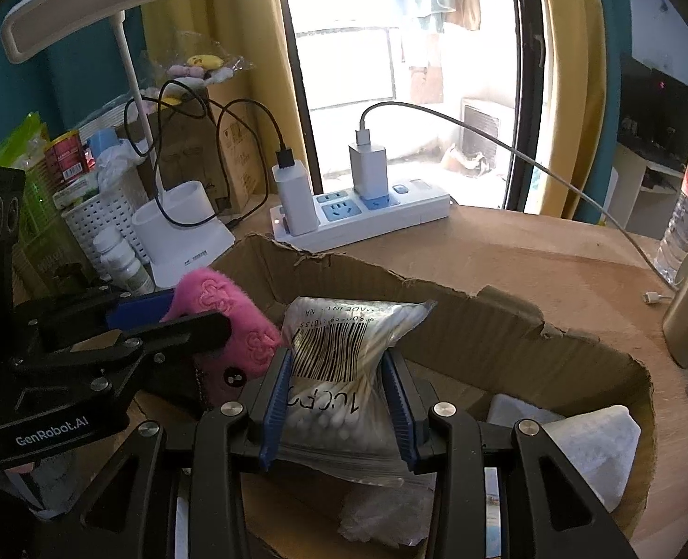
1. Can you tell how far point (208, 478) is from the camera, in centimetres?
4.9 cm
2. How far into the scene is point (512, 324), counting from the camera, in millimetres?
116 mm
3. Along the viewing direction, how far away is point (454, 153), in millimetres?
1953 mm
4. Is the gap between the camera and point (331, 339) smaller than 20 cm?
Yes
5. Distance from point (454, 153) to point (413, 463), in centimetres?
230.1 cm
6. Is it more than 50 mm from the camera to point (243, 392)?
Yes
